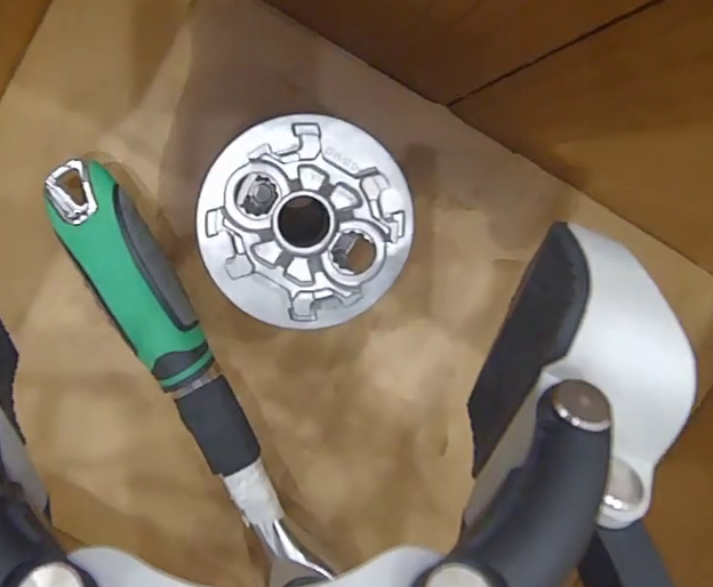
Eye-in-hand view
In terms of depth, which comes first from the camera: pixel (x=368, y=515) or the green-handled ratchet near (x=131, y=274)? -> The green-handled ratchet near (x=131, y=274)
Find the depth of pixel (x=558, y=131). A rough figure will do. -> 16 cm
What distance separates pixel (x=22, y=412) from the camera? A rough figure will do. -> 21 cm
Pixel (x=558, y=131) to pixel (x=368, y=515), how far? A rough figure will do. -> 16 cm
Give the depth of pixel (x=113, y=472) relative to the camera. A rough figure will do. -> 22 cm
